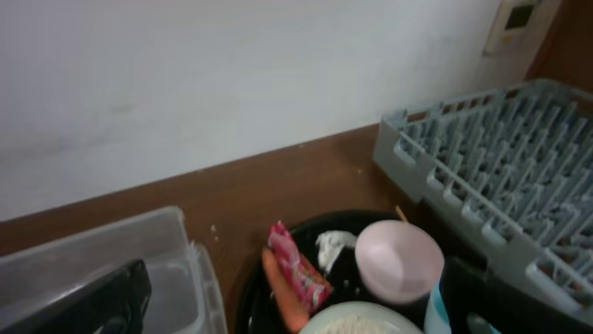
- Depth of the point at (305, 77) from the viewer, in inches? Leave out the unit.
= 24.7
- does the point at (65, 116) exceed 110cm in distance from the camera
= nope
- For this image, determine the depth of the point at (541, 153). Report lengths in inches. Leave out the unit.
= 24.9
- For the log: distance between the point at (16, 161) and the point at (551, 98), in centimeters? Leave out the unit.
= 111.3
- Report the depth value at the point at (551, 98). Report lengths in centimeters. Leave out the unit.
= 71.5
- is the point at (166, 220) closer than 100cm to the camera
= yep
